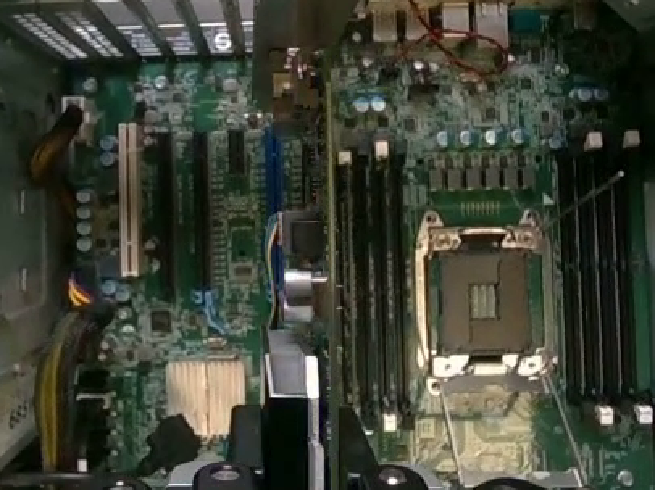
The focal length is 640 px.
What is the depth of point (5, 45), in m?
0.297
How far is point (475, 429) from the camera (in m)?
0.352
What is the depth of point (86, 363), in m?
0.364
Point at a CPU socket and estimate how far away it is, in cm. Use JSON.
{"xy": [479, 274], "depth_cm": 35.5}
